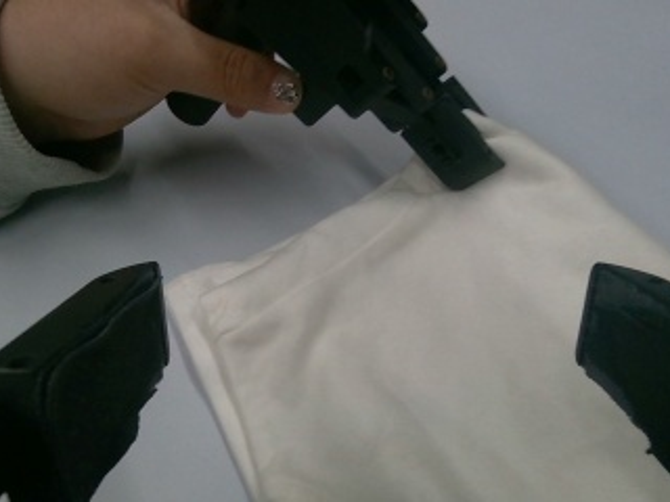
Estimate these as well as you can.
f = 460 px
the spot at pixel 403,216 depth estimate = 0.21 meters.
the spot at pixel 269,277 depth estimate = 0.20 meters.
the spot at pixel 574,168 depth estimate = 0.22 meters.
